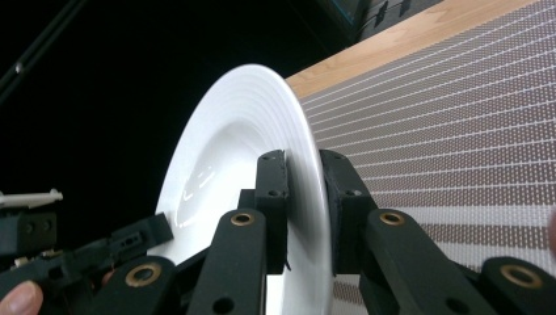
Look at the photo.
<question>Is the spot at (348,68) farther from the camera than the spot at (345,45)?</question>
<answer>No</answer>
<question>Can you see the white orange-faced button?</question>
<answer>No</answer>
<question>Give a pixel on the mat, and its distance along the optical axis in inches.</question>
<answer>(459,131), 7.6 in</answer>
